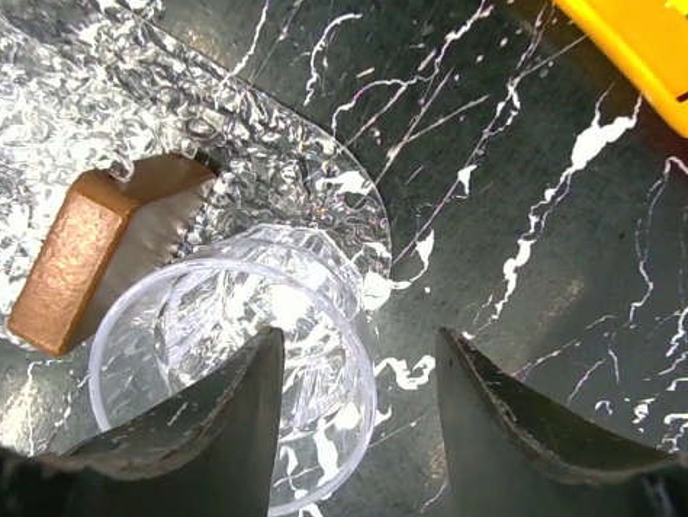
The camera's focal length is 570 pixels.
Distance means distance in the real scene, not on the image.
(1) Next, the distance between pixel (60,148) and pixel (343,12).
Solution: 0.115 meters
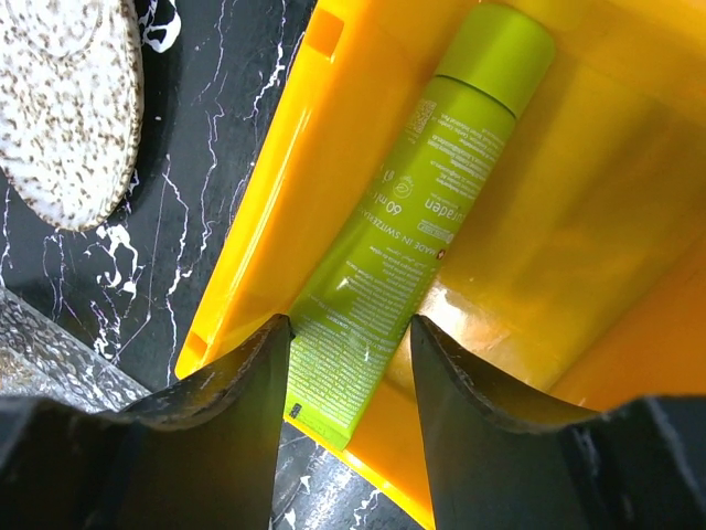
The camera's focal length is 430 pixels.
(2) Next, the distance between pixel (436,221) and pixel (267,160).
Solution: 0.054 meters
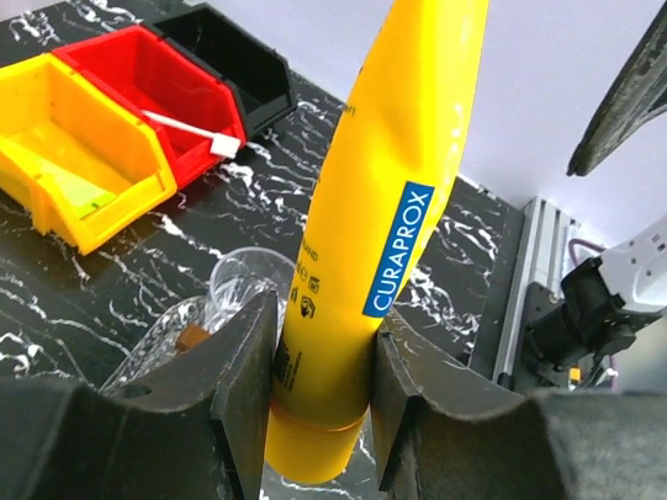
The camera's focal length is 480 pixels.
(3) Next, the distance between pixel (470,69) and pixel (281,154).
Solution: 0.556 meters
